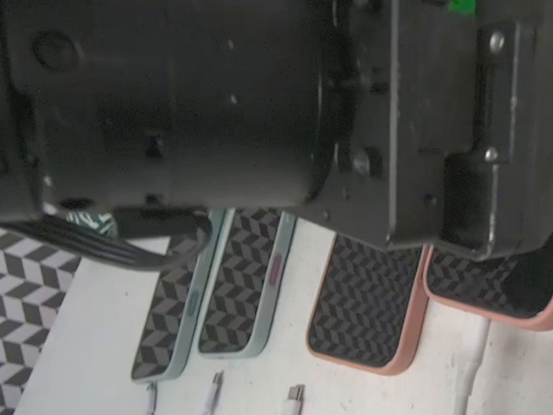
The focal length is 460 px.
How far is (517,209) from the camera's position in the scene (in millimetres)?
88

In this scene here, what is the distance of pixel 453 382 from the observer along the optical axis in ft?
0.560

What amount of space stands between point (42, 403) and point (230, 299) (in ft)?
1.081

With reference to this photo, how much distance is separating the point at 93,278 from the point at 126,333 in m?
0.156

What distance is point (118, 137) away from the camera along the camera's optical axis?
92 millimetres

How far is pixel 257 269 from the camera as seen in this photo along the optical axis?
0.986 feet

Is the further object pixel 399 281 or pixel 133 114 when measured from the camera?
pixel 399 281

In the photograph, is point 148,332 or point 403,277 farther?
point 148,332

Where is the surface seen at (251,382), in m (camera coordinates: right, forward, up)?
(-0.012, 0.274, -0.096)

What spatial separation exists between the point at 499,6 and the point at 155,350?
1.090ft

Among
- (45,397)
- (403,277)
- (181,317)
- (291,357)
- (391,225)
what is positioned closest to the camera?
(391,225)

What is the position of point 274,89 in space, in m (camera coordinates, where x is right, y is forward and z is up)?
(0.001, 0.097, 0.022)

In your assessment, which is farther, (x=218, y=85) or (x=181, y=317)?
(x=181, y=317)

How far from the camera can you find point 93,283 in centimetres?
56.2

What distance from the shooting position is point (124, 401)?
0.383 meters

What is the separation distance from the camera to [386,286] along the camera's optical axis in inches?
8.30

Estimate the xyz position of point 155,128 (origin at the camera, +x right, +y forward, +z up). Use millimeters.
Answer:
(-21, 93, 13)

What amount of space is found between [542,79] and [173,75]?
0.244ft

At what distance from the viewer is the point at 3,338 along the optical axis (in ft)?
2.179

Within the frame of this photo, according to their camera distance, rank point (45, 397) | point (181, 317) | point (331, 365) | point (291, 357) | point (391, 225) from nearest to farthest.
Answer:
1. point (391, 225)
2. point (331, 365)
3. point (291, 357)
4. point (181, 317)
5. point (45, 397)

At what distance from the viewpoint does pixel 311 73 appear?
9.8 centimetres

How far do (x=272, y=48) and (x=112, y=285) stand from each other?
0.455 m

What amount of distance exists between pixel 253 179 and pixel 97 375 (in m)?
0.400
